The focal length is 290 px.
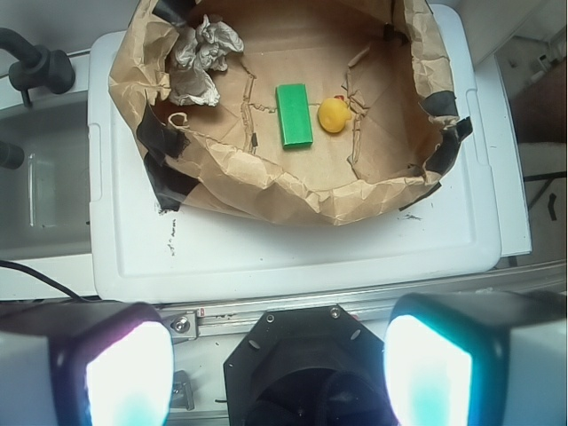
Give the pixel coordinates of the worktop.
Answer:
(293, 253)

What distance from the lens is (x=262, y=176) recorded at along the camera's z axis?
0.569ft

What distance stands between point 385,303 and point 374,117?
0.608 ft

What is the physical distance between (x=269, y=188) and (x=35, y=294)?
33.2cm

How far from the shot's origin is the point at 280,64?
0.971 feet

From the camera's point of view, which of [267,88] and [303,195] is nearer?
[303,195]

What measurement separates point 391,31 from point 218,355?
36.1 centimetres

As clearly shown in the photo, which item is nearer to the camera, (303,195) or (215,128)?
(303,195)

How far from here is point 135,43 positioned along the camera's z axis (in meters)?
0.204

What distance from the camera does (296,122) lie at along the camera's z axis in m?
0.284

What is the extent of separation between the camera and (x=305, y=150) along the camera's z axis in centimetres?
29.0

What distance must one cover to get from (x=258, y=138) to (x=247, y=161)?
12.8 centimetres

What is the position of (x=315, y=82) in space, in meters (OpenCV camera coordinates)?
(0.046, -0.136, 0.292)

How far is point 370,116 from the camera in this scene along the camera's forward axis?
285 millimetres

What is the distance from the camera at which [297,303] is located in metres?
0.294

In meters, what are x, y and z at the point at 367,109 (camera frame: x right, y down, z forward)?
(0.097, -0.106, 0.285)

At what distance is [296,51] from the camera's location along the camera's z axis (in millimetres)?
295
